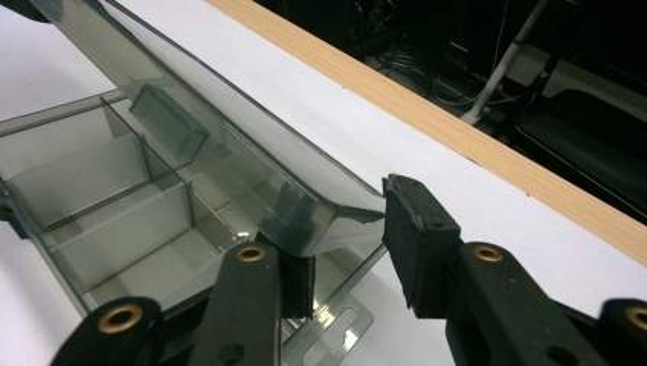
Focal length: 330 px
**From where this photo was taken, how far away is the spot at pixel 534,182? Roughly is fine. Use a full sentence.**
The spot at pixel 534,182 appears at a camera distance of 0.34 meters.

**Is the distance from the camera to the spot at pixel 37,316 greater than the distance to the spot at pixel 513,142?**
no

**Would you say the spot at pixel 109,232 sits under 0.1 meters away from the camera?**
no

